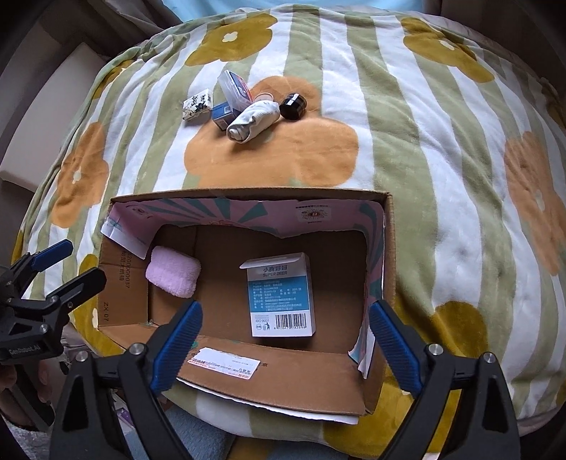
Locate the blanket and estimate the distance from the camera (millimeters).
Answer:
column 445, row 177, 207 millimeters
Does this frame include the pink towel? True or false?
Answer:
true
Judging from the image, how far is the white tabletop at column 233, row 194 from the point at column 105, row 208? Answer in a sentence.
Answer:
I can't spot any white tabletop.
